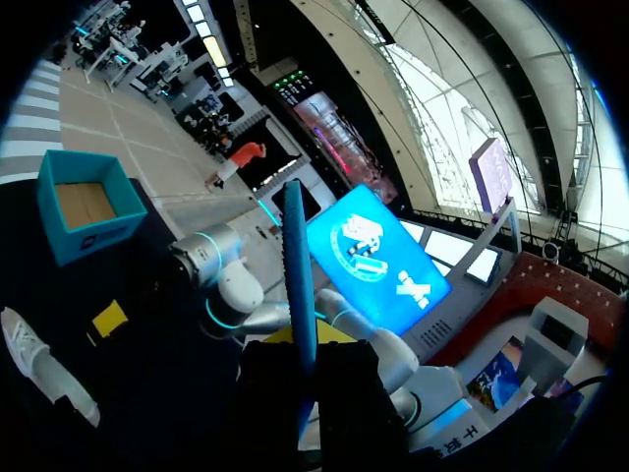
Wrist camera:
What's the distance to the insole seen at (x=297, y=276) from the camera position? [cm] 7.5 centimeters or so.
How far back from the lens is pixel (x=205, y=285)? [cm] Roughly 34.7 centimeters from the viewpoint.
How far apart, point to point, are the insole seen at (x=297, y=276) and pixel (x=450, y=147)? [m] approx 6.460 meters
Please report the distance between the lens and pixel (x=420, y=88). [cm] Maybe 424.7 centimeters.
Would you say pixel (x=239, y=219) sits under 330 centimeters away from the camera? No.
